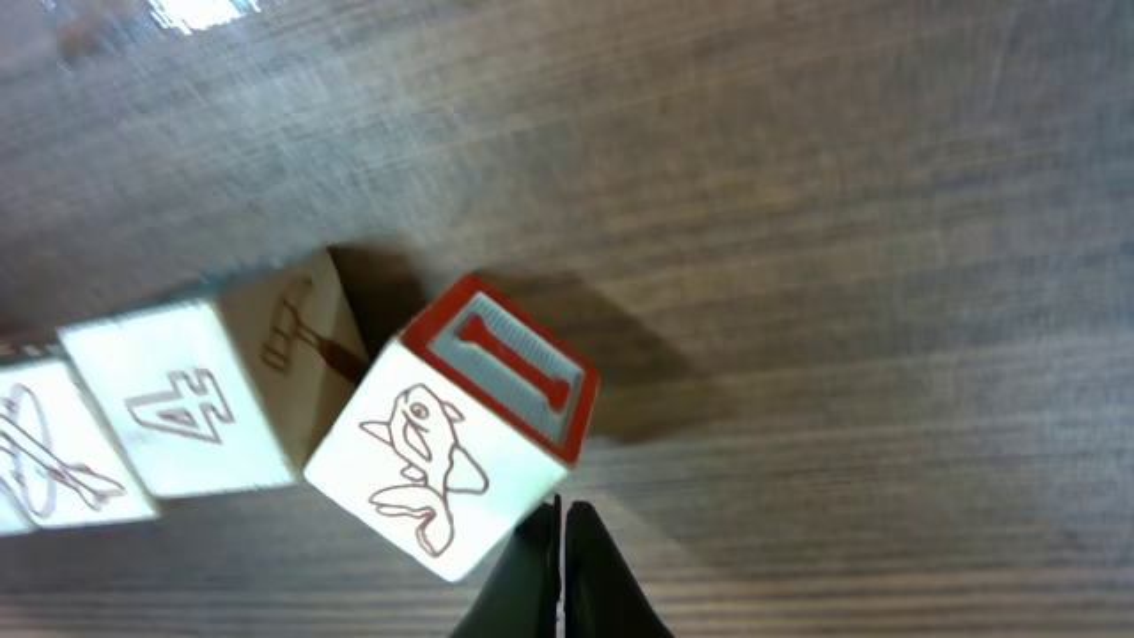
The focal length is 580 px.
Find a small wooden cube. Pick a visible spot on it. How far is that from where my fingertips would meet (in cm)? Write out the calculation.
Where the fingertips would meet: pixel (560, 528), depth ≈ 9.5 cm
Small wooden cube: pixel (447, 452), depth ≈ 7.9 cm
Forward = object depth − fingertip depth = 7.9 − 9.5 = -1.6 cm
Right of the fingertips ≈ -1.5 cm
Down from the fingertips ≈ -1.6 cm
Total distance = √(forward² + right² + down²) = √((-1.6)² + (-1.5)² + (-1.6)²) = 2.7 cm
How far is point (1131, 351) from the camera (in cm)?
8.5
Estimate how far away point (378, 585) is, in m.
0.135
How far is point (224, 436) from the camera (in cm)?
8.4
